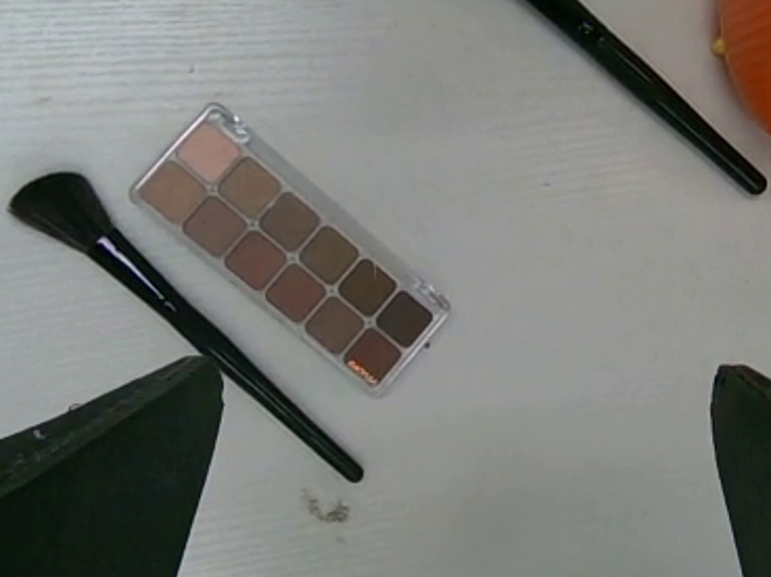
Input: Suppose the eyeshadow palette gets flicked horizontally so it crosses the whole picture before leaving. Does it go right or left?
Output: Right
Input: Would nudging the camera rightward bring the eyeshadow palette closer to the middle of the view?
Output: No
